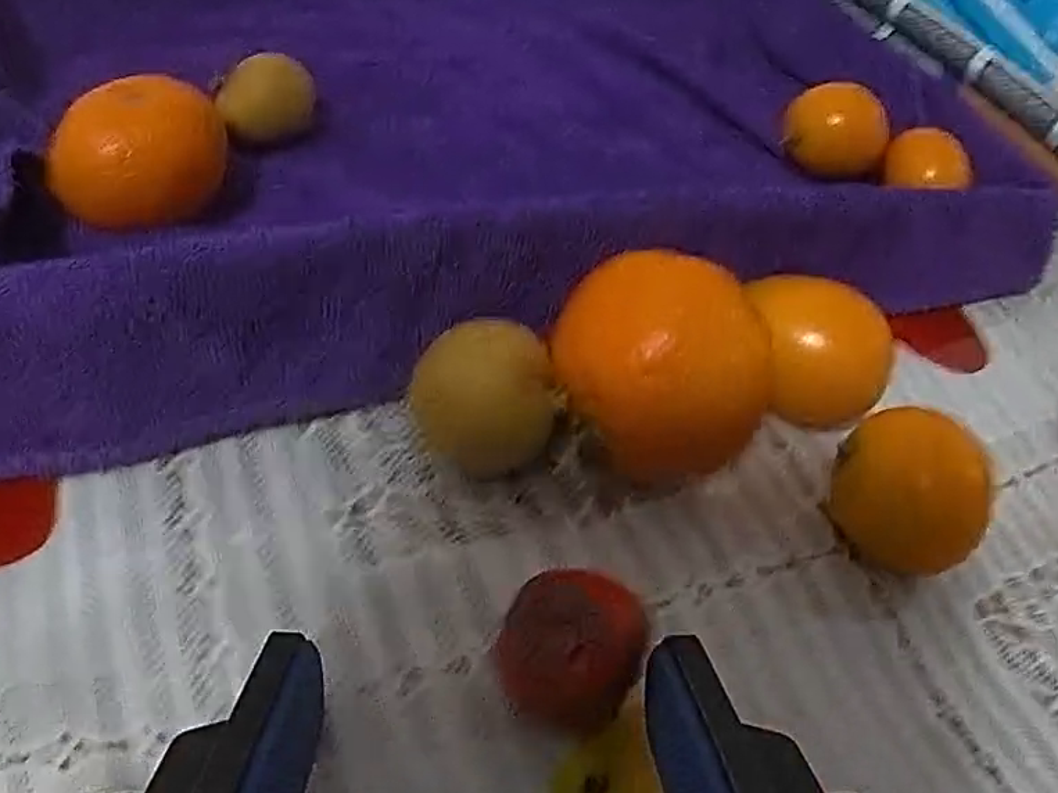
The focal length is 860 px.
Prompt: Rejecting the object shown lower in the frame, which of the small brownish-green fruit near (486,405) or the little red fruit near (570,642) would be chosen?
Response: the small brownish-green fruit

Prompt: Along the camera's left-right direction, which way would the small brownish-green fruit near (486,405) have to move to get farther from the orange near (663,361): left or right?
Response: left

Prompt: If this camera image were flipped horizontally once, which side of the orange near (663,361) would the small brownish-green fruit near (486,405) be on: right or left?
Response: right

